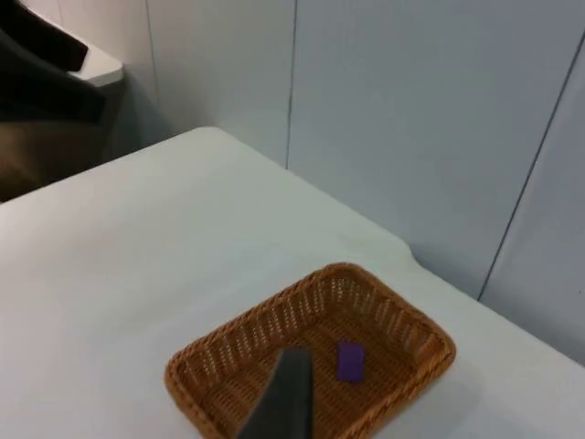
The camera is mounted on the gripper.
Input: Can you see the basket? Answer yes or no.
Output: Yes.
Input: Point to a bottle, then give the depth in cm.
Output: I can't tell, because I don't see any bottle.
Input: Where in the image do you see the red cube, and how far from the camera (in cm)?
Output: There isn't a red cube in this view.
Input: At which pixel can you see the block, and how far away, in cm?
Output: column 349, row 361, 65.6 cm
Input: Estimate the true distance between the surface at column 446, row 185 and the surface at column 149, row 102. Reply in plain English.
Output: 76.7 cm
